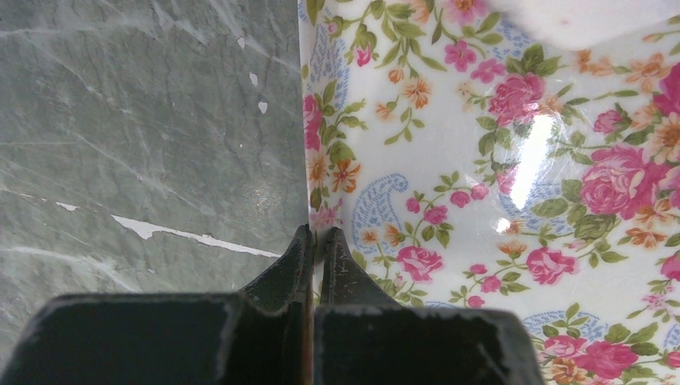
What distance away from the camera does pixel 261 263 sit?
170 millimetres

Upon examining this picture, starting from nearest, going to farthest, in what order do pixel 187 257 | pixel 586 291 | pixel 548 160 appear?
pixel 548 160 < pixel 586 291 < pixel 187 257

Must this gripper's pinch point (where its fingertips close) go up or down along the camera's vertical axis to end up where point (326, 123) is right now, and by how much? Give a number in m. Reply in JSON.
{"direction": "up", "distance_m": 0.044}

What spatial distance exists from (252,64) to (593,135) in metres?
0.13

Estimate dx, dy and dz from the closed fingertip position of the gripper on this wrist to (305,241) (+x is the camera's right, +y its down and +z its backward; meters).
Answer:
(-0.006, -0.001, 0.030)

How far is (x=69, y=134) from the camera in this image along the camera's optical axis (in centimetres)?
15.3

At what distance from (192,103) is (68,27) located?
2.12 inches

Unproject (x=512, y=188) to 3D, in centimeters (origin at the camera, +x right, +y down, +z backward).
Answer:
(6.7, -0.2, -13.4)

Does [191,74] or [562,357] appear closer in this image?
[191,74]

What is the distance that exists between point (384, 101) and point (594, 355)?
15.5 centimetres

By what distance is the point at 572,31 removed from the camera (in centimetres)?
10.9

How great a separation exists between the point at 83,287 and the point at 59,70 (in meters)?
0.12

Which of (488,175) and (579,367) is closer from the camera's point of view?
(488,175)

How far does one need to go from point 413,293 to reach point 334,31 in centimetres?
11.6

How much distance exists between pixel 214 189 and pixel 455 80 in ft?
0.36

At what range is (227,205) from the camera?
15.8 cm

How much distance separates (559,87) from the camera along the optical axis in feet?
0.38

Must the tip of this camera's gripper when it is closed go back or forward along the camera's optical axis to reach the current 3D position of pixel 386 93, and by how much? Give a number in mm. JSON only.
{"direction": "back", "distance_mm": 23}

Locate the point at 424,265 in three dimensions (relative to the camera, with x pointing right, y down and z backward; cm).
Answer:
(3.8, 3.2, -15.3)

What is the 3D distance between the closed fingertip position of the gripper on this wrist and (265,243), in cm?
3.3

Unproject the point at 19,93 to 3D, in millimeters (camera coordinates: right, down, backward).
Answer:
(-137, -44, -147)

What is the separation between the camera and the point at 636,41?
0.11 metres

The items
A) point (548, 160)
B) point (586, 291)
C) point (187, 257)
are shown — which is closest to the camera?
point (548, 160)

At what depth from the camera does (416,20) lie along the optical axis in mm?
114

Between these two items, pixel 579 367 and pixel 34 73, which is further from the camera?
pixel 579 367

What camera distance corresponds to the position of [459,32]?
11.4 centimetres

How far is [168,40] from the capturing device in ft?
0.43
